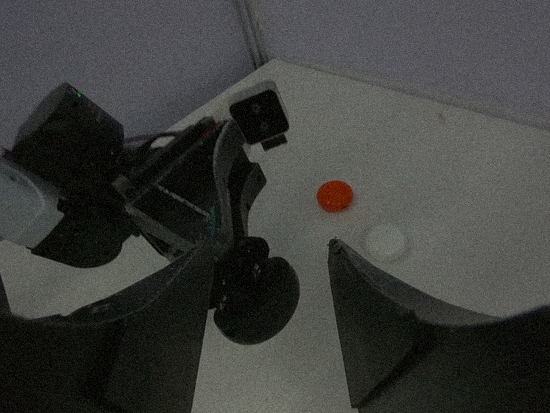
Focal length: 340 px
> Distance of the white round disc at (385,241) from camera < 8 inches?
No.
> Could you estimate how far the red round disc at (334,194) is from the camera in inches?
About 18 inches.
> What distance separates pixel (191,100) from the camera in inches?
About 31 inches.
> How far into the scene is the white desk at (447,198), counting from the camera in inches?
About 17 inches.
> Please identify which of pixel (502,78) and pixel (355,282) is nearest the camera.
Pixel (355,282).
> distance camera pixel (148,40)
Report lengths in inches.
About 26 inches.
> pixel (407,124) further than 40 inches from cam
No.
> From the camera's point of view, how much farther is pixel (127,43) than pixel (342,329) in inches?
About 21 inches.
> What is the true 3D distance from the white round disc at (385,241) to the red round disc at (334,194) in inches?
About 4 inches.
